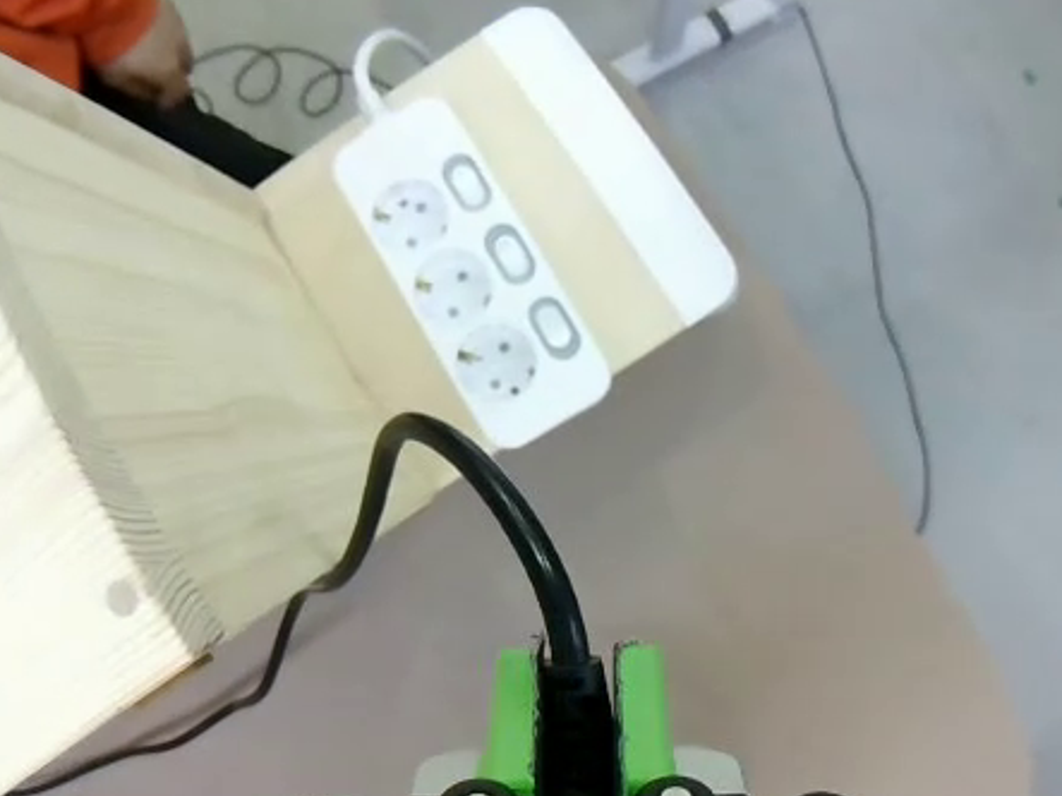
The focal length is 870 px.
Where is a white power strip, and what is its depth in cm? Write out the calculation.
Location: (507, 334)
Edge pixels: (409, 306), (530, 233)
Apparent size = √((530 − 409)² + (306 − 233)²) = 141 px
Actual size ≈ 6.8 cm
Depth = focal length × actual size ÷ apparent size = 870 × 6.8 ÷ 141 = 42.0 cm
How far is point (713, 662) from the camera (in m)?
0.508
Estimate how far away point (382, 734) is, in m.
0.521
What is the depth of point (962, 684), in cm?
50.2
